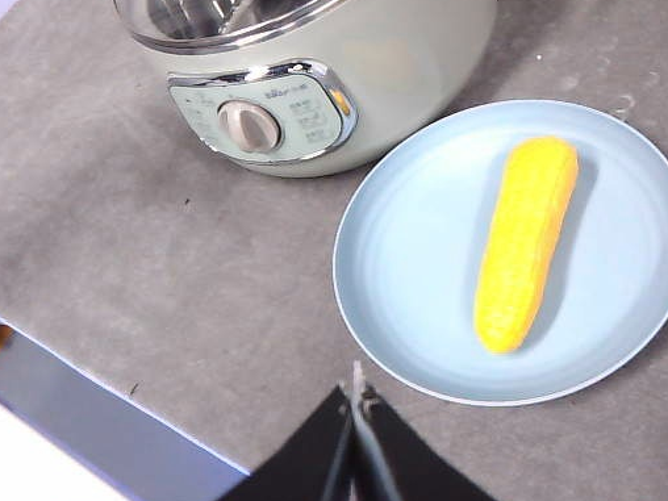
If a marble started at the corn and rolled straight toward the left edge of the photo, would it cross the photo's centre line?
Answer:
yes
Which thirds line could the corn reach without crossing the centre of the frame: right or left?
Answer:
right
